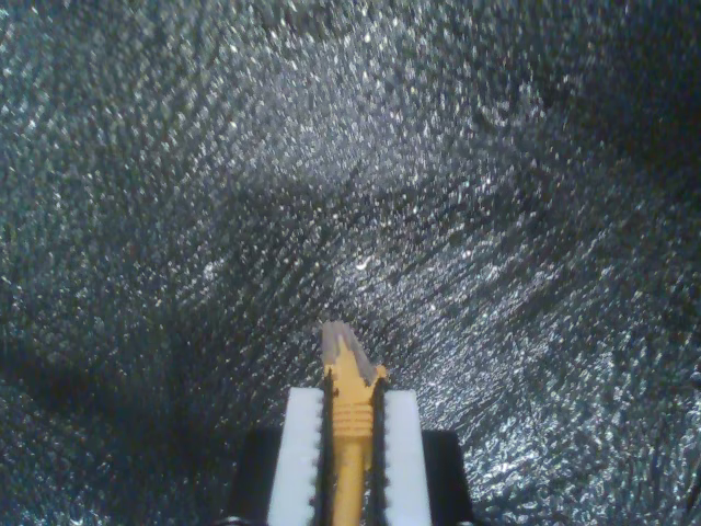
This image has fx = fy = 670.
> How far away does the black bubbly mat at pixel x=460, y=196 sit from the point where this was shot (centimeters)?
Looks like 36.9 cm.
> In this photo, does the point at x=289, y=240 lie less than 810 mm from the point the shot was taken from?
Yes.
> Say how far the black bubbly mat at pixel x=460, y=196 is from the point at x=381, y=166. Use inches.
About 1.8 in.
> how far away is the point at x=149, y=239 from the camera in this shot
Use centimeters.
It's about 36.6 cm away.
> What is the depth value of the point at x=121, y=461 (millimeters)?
362 mm.
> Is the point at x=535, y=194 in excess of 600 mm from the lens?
No.
